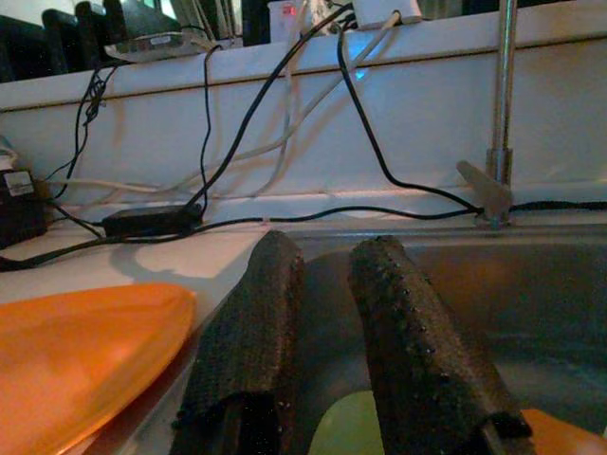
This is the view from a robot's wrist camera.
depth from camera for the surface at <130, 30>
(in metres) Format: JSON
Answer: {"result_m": 0.578}
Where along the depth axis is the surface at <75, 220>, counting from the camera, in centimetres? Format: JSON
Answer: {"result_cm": 58.4}
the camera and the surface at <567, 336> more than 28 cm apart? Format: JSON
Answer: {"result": true}
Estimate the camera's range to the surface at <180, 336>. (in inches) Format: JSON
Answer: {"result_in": 10.1}
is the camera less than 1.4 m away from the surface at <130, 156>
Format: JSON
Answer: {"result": true}
